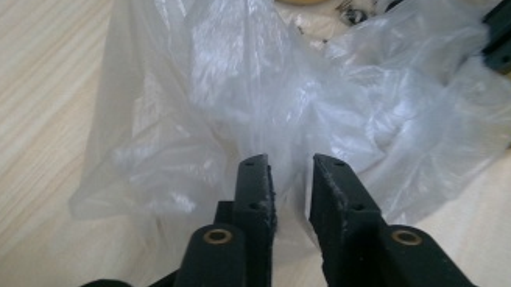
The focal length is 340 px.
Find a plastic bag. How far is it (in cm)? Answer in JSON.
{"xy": [222, 92], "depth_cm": 12.0}
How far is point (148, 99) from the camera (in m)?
0.143
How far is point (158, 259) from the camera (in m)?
0.133
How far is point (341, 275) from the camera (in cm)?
7.7
